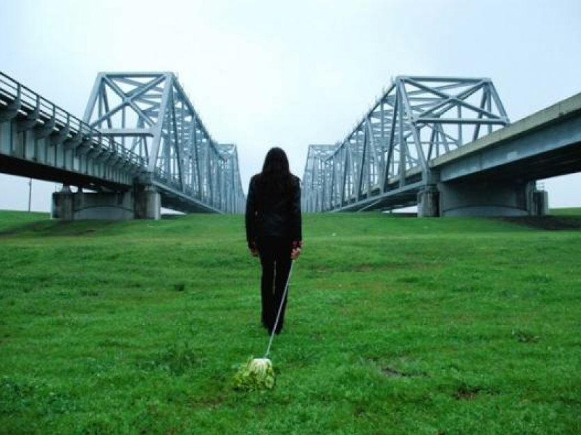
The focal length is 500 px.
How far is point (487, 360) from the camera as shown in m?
5.17

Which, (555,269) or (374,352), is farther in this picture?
(555,269)

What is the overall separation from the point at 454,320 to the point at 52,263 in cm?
1161

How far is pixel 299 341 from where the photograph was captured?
6.02 metres

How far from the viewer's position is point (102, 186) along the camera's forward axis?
4230 cm

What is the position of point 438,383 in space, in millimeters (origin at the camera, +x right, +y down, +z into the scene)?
(1313, 1481, 4452)

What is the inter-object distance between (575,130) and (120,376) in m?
28.3

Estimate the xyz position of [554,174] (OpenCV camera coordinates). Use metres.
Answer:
(21.80, -3.54, 41.22)

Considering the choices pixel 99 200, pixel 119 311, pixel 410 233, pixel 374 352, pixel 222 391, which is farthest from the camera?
pixel 99 200

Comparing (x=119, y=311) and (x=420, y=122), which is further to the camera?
(x=420, y=122)

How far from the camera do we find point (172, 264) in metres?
14.6

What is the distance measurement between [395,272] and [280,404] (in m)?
9.25

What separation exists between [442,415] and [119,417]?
2.50 metres

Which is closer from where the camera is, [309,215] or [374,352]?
[374,352]

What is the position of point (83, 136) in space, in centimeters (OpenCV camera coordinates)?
(-1241, -488, 3018)

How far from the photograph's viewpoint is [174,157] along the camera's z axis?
68.9 m

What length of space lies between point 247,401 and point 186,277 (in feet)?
28.2

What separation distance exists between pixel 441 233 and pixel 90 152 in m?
22.2

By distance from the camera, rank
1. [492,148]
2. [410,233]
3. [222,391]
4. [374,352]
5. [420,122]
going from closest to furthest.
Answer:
[222,391] → [374,352] → [410,233] → [492,148] → [420,122]

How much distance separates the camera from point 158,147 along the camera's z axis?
49.3 metres

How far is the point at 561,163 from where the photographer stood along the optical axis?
35428 millimetres

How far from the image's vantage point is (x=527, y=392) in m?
4.28

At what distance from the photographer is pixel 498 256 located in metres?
15.0
